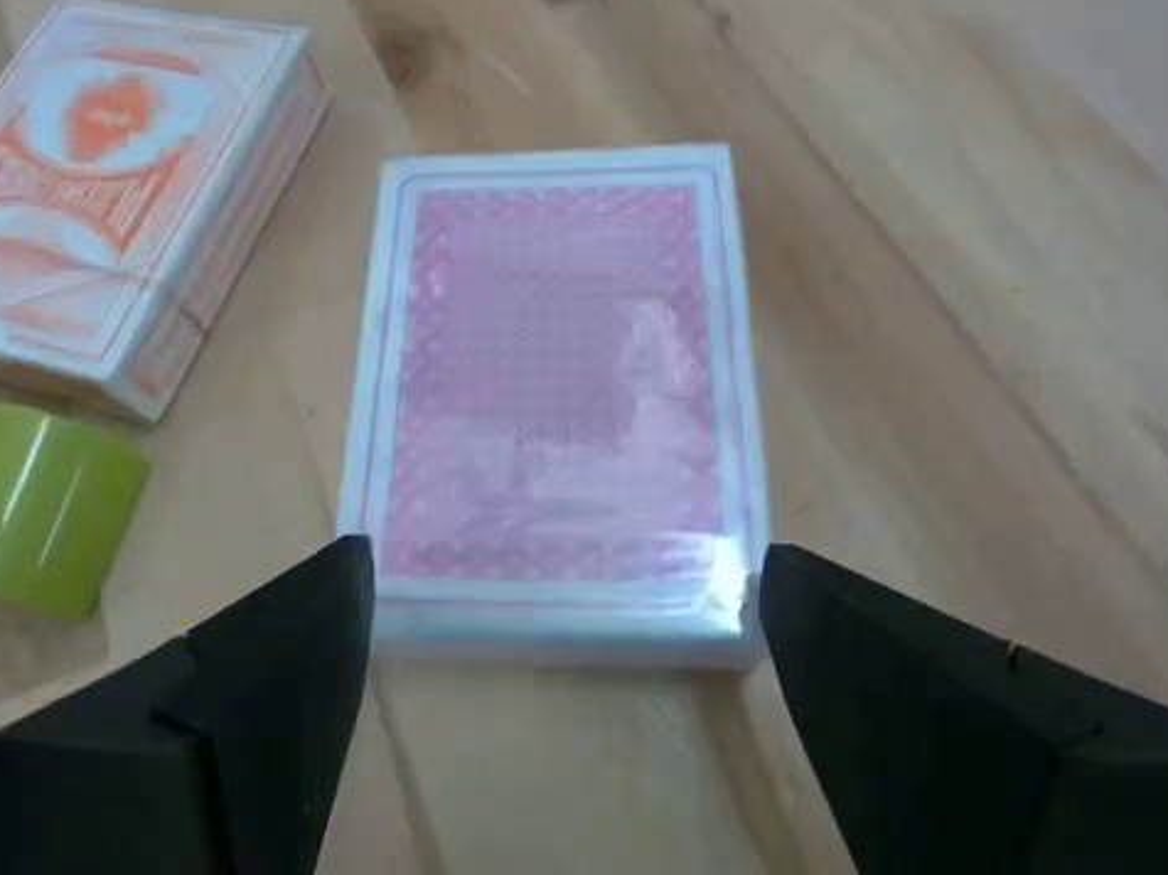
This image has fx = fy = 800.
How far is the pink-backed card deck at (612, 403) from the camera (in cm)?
12.8
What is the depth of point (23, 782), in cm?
3.9
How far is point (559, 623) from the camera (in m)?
0.114
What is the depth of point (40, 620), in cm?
14.3
